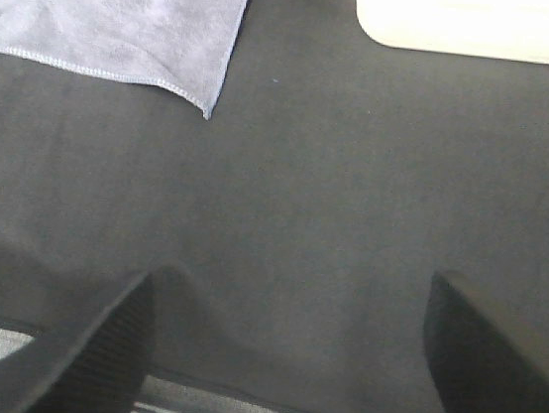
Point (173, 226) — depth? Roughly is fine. 14 in.
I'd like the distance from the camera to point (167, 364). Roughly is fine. 13 in.
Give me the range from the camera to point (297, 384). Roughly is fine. 12 in.
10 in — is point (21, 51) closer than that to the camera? No.
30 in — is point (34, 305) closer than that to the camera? Yes.
